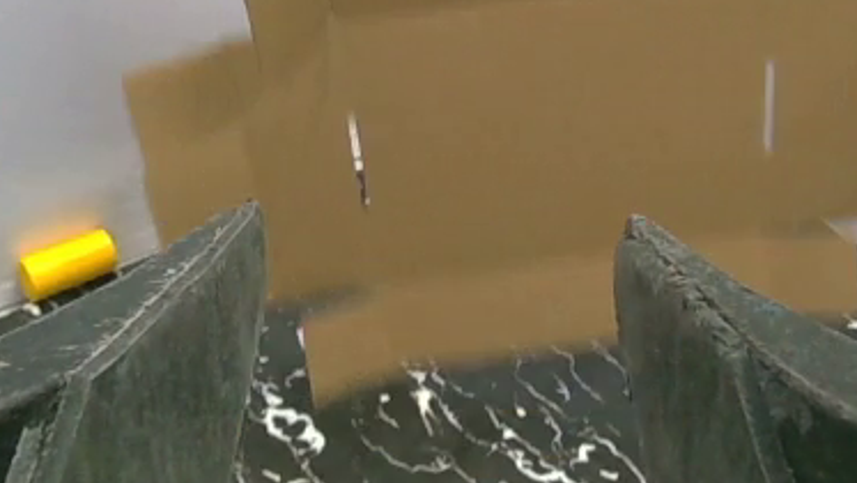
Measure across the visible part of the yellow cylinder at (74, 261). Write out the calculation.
True size ≈ 6.2 cm
Edge pixels: (22, 283), (113, 246)
Size in pixels = √((113 − 22)² + (283 − 246)²) = 98 px
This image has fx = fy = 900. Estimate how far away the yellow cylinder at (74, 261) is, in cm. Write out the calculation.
Distance = focal length × true size / size in pixels = 900 × 6.2 / 98 = 56.9 cm
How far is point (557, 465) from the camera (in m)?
0.563
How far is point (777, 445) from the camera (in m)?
0.075
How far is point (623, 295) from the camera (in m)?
0.141
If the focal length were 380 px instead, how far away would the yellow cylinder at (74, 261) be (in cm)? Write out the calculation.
Distance = focal length × true size / size in pixels = 380 × 6.2 / 98 = 24.0 cm
